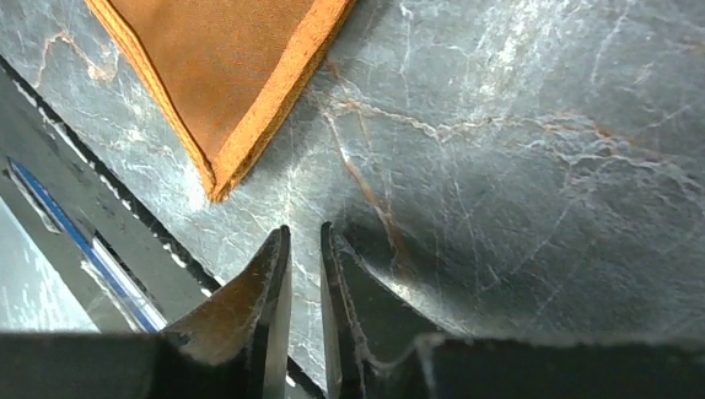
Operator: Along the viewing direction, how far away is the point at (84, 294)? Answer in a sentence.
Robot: The point at (84, 294) sits about 306 mm away.
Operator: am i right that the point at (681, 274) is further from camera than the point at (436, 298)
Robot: no
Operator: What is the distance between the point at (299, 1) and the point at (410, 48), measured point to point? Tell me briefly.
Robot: About 32 mm, straight-line.
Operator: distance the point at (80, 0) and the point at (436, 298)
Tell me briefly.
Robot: roughly 184 mm
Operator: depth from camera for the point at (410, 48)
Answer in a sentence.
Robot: The point at (410, 48) sits about 117 mm away.
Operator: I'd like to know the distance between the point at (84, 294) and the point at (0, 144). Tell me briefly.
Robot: 117 mm
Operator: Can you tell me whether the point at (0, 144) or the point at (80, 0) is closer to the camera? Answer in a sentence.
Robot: The nearer one is the point at (80, 0).
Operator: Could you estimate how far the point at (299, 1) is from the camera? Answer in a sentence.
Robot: I'd say 127 mm.
